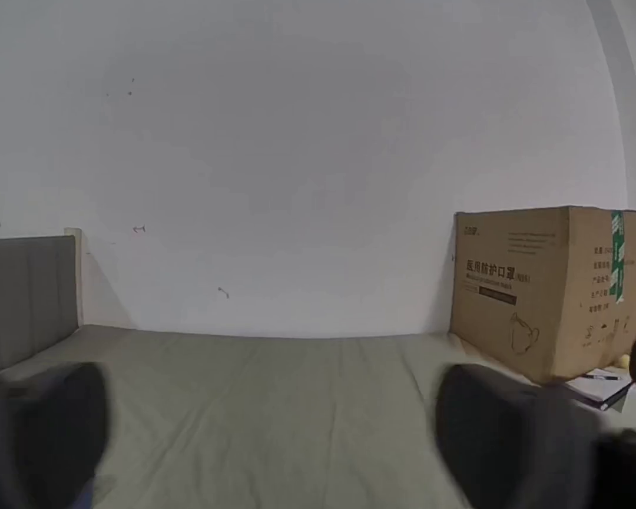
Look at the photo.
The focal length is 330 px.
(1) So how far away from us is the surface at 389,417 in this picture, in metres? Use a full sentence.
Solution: The camera is separated from the surface at 389,417 by 0.697 m.
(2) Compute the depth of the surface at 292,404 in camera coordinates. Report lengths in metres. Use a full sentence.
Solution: The picture puts the surface at 292,404 at a depth of 0.748 m.
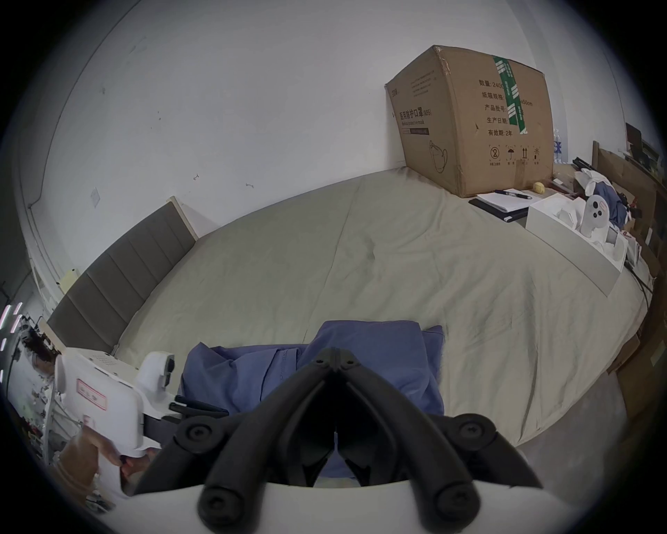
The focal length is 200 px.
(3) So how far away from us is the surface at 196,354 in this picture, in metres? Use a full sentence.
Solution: The camera is separated from the surface at 196,354 by 0.264 m.
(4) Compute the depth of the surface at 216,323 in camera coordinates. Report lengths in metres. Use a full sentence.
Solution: The picture puts the surface at 216,323 at a depth of 0.400 m.
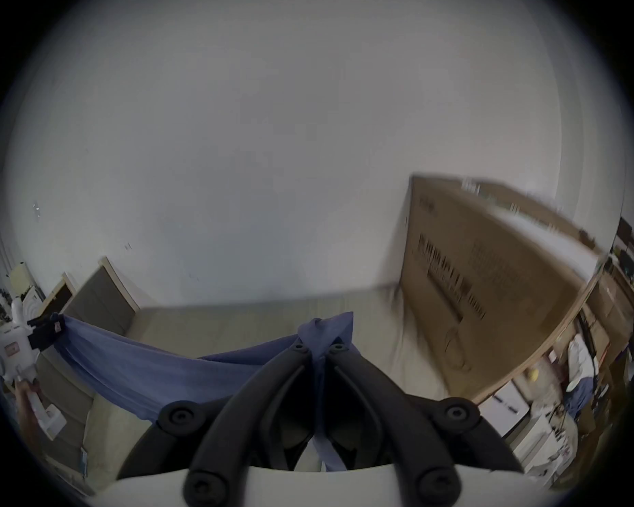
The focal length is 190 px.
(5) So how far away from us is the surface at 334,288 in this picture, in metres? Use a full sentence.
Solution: The camera is separated from the surface at 334,288 by 0.861 m.
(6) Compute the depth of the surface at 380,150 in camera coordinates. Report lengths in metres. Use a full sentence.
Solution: The picture puts the surface at 380,150 at a depth of 0.579 m.
